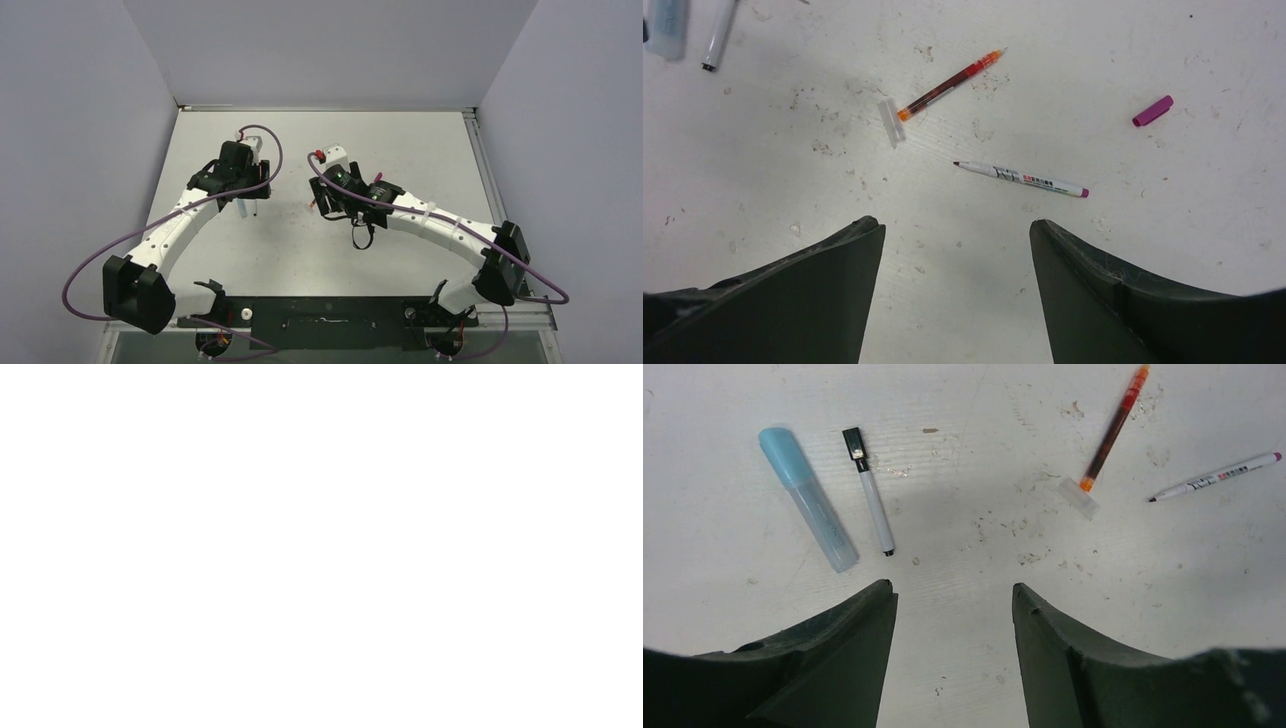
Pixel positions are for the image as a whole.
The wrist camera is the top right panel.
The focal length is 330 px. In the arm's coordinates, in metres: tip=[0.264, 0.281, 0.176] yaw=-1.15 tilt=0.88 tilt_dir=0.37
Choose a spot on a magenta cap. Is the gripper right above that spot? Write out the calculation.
Magenta cap: at (1152, 110)
Where the gripper would land: (947, 201)
Gap right in the picture ≈ 0.204 m
Gap up in the picture ≈ 0.091 m
Picture right, in the arm's axes = (cos(yaw), sin(yaw)) = (cos(-1.15), sin(-1.15)) = (0.408, -0.913)
Picture up, in the arm's axes = (-sin(yaw), cos(yaw)) = (0.913, 0.408)
Move = gap right × picture right + gap up × picture up = 0.204 × (0.408, -0.913) + 0.091 × (0.913, 0.408) = (0.166, -0.149) m
New position = tip + move = (0.264, 0.281) + (0.166, -0.149) = (0.430, 0.132) m
Length of the move = √(0.166² + (-0.149)²) = 0.223 m
Lined up (within 0.02 m)? 0.223 ≥ 0.02, so no
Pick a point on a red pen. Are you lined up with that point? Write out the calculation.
Red pen: at (950, 83)
Where the gripper would land: (947, 201)
Gap right in the picture ≈ 0.002 m
Gap up in the picture ≈ 0.112 m
Picture right, in the arm's axes = (cos(yaw), sin(yaw)) = (cos(-1.15), sin(-1.15)) = (0.408, -0.913)
Picture up, in the arm's axes = (-sin(yaw), cos(yaw)) = (0.913, 0.408)
Move = gap right × picture right + gap up × picture up = 0.002 × (0.408, -0.913) + 0.112 × (0.913, 0.408) = (0.103, 0.044) m
New position = tip + move = (0.264, 0.281) + (0.103, 0.044) = (0.367, 0.325) m
Length of the move = √(0.103² + 0.044²) = 0.112 m
Lined up (within 0.02 m)? 0.112 ≥ 0.02, so no
